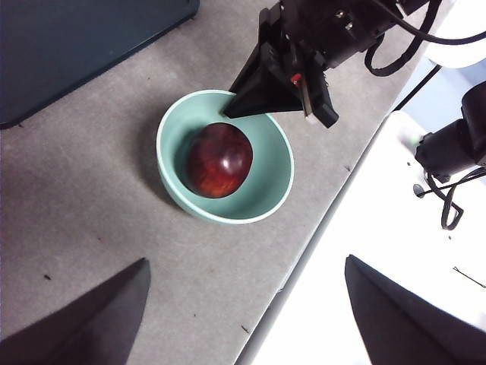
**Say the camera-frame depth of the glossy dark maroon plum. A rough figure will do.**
The scene depth at the glossy dark maroon plum is 0.28 m.

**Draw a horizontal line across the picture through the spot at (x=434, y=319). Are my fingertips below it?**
No.

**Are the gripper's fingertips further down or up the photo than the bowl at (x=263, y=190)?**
In the photo, the gripper's fingertips appear further down.

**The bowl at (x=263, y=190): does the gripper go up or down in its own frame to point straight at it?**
To aim directly at the bowl at (x=263, y=190), the end effector must shift, in its own frame, down.

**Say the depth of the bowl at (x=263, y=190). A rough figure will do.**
The scene depth at the bowl is 0.31 m.

